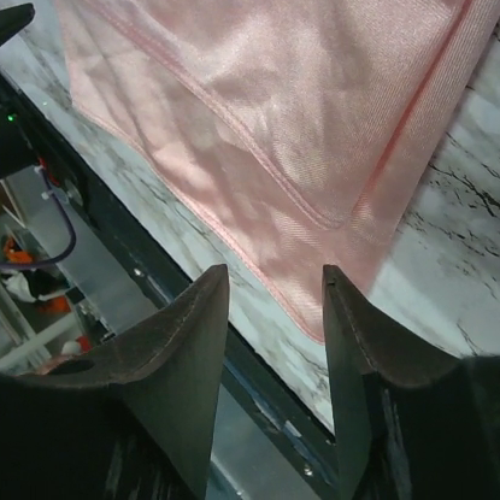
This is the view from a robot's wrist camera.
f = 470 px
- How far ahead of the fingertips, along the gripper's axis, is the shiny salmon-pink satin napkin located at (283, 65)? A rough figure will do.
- Close to 64 millimetres.
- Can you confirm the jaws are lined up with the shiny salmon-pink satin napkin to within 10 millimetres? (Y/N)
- N
